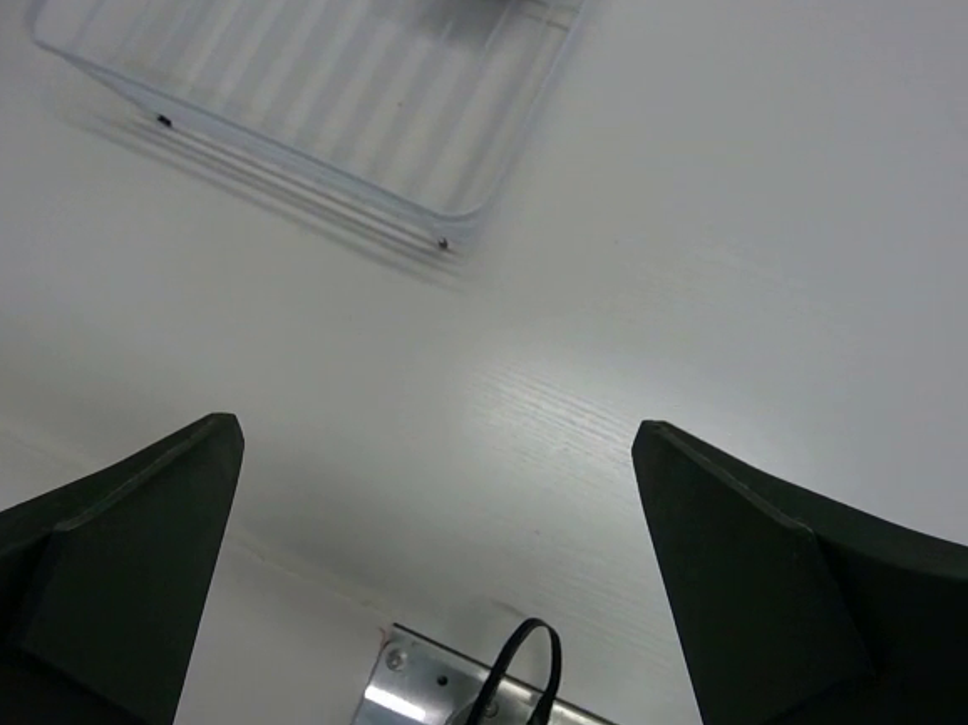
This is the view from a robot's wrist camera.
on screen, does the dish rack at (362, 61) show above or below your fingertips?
above
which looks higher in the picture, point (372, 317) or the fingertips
point (372, 317)
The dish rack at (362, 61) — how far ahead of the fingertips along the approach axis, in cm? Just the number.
39.5
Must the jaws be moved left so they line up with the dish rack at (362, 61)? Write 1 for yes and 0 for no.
1
